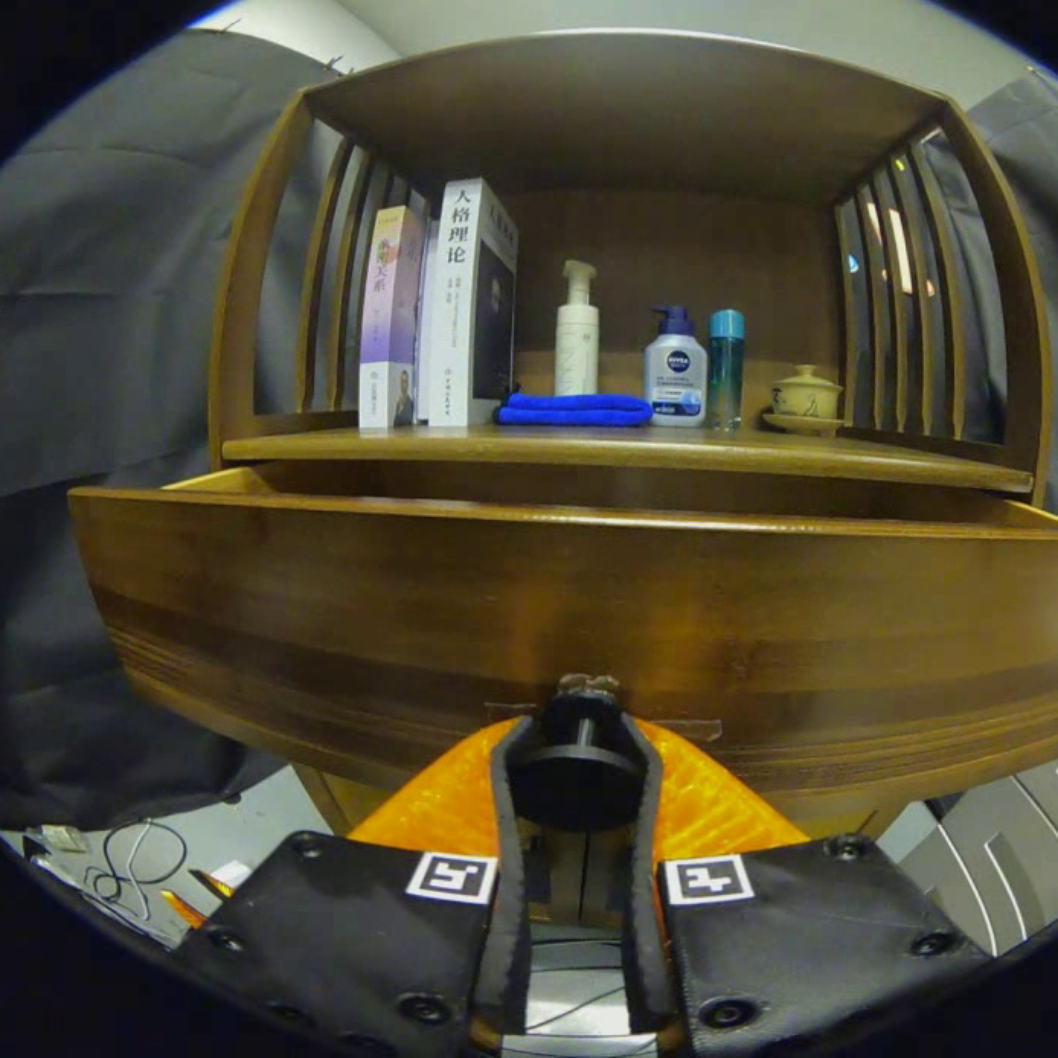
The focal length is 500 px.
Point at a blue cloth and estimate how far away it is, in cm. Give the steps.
Position in the image: (534, 407)
Endpoints: (499, 409), (650, 411)
Size in the image = √((650 − 499)² + (411 − 409)²) = 151 px
Physical size ≈ 13.7 cm
Depth = focal length × physical size / size in the image = 500 × 13.7 / 151 = 45.4 cm
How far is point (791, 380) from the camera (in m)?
0.480
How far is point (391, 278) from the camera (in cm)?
36.6
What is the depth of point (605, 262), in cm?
54.7
